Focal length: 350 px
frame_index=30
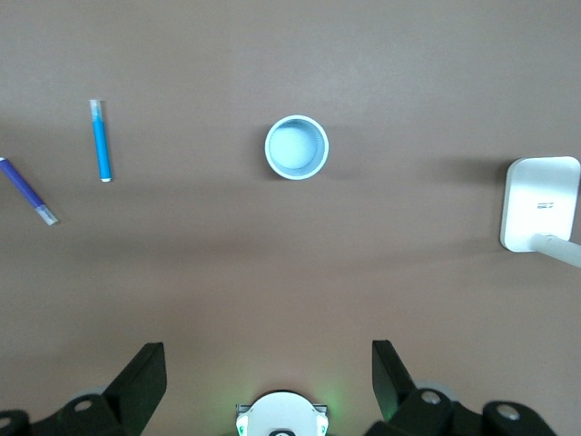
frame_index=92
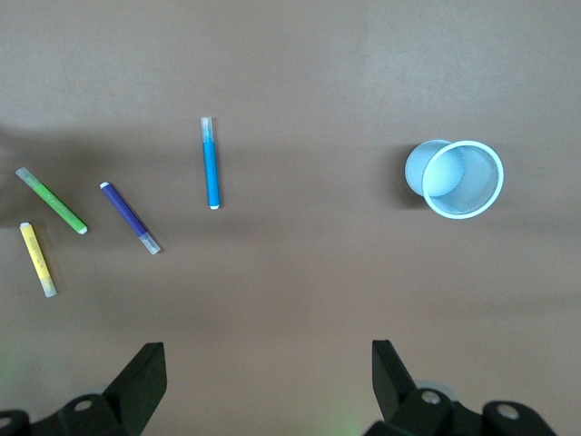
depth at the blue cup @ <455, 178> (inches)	19
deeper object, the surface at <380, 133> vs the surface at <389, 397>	surface at <380, 133>
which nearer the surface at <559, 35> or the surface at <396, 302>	surface at <559, 35>
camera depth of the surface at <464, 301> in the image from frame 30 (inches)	26
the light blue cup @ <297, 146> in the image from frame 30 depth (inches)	23
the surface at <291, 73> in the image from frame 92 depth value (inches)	18
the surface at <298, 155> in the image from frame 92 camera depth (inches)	20
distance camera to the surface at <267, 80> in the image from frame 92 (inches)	19
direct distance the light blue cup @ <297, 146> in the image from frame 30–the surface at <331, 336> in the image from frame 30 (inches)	15
